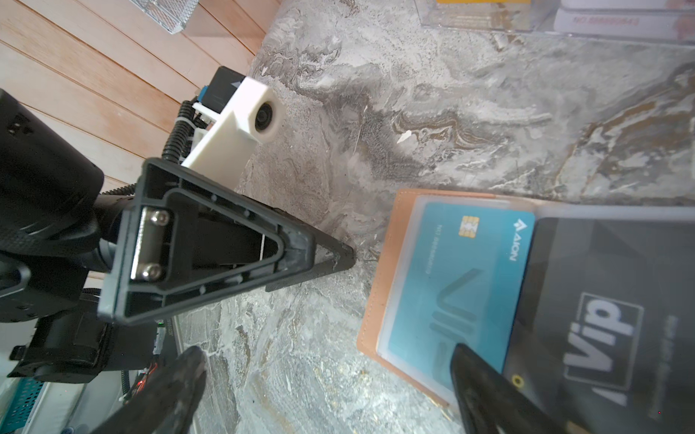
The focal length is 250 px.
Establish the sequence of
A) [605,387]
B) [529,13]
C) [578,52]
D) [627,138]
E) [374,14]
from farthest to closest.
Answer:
1. [374,14]
2. [529,13]
3. [578,52]
4. [627,138]
5. [605,387]

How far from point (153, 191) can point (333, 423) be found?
0.169m

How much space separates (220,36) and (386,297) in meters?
0.646

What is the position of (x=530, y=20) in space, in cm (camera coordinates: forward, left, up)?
(17.2, -11.6, 11.8)

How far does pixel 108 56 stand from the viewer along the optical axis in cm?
43.9

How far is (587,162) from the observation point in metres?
0.133

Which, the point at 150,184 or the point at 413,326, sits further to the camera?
the point at 413,326

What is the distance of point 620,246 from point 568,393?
51mm

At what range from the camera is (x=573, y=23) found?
0.497 feet

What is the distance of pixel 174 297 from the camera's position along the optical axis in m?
0.098

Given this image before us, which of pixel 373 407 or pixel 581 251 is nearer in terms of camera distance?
pixel 581 251

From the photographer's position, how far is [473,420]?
0.089 metres

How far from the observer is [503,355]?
114 millimetres

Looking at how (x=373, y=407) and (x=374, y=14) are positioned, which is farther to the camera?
(x=374, y=14)

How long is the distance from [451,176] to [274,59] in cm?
42.4

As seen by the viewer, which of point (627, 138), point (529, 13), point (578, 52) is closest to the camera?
point (627, 138)

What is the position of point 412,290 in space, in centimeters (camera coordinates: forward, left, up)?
(14.8, -3.6, -3.9)

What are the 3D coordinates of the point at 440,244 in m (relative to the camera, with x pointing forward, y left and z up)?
(0.146, -0.051, -0.014)

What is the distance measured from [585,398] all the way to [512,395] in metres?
0.039

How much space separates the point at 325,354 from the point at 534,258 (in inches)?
5.66

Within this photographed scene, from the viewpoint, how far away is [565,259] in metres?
0.108

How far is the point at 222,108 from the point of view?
160 millimetres

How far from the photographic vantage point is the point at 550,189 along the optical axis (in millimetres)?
138
